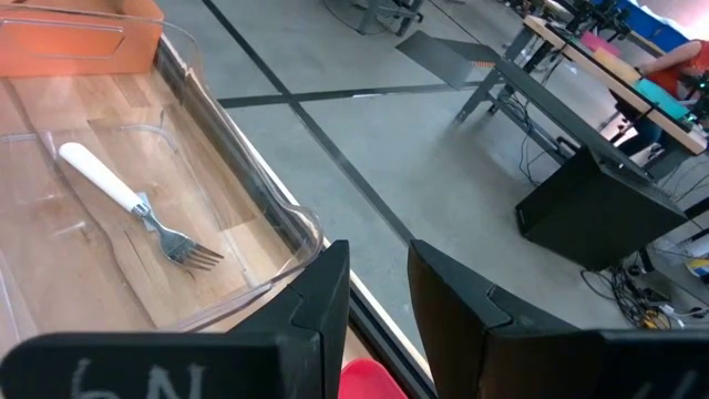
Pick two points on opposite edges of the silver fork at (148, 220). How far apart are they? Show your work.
True size ≈ 16.0 cm
Edge pixels: (59, 149), (210, 269)
Size in pixels = √((210 - 59)² + (269 - 149)²) = 193 px
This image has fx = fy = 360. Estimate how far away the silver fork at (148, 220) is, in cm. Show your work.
Depth = focal length · true size / size in pixels = 360 · 16.0 / 193 = 29.8 cm
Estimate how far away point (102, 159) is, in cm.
31.5
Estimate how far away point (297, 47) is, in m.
2.381
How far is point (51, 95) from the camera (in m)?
0.334
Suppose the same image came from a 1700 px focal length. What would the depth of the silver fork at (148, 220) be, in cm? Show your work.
Depth = focal length · true size / size in pixels = 1700 · 16.0 / 193 = 140.9 cm
